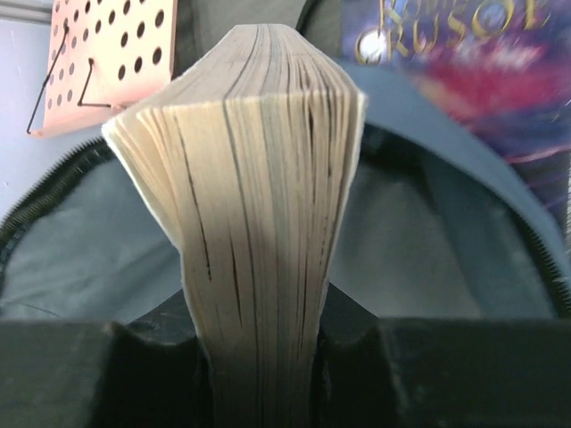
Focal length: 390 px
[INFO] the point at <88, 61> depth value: 55.6 cm.
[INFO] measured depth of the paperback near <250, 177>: 6.0 cm.
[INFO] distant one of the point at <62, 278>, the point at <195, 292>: The point at <62, 278>.
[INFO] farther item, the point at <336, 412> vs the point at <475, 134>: The point at <475, 134>.
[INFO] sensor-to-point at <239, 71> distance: 7.1 cm.
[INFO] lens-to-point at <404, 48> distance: 26.4 cm.
